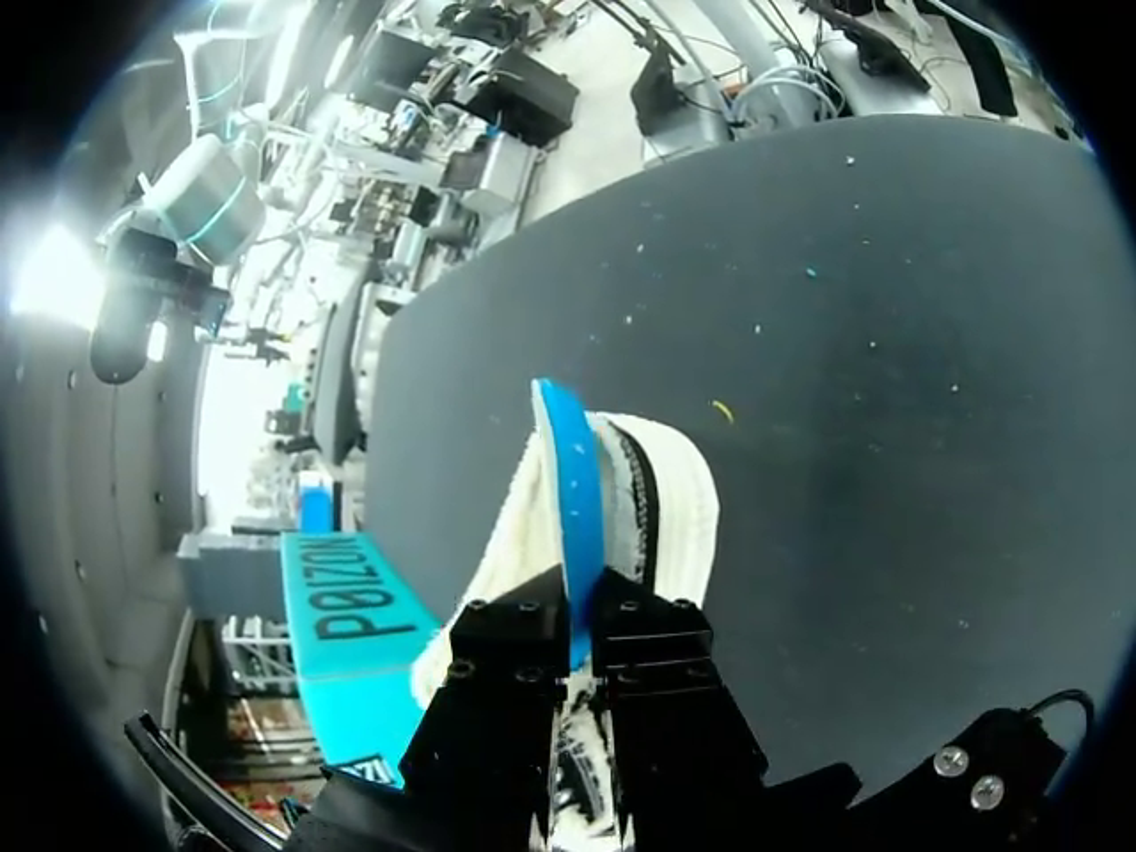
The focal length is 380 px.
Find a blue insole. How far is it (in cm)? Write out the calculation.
Pixel: (565, 469)
Edges: (559, 525), (603, 519)
Size in pixels = √((603 - 559)² + (525 - 519)²) = 44 px
Real size ≈ 1.2 cm
Distance = focal length · real size / size in pixels = 380 · 1.2 / 44 = 10.4 cm
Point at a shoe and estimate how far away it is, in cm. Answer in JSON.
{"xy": [684, 519], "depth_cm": 11.7}
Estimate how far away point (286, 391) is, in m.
3.219
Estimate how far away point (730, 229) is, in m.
0.148
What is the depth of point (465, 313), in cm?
33.6
